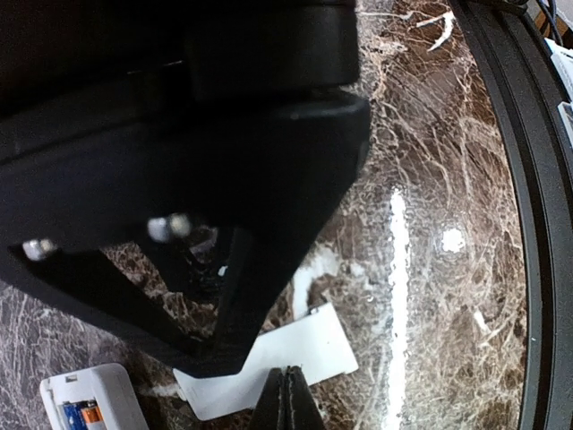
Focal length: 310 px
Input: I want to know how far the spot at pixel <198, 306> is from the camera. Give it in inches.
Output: It's roughly 4.3 inches from the lens.
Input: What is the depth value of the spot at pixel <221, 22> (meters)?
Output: Estimated at 0.025 meters.
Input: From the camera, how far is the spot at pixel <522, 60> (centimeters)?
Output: It's roughly 13.8 centimeters from the lens.
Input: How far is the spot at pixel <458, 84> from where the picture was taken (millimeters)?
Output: Roughly 133 millimeters.
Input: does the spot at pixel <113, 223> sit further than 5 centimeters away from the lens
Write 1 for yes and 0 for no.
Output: 0
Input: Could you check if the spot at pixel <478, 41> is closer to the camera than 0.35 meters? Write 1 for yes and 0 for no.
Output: 1
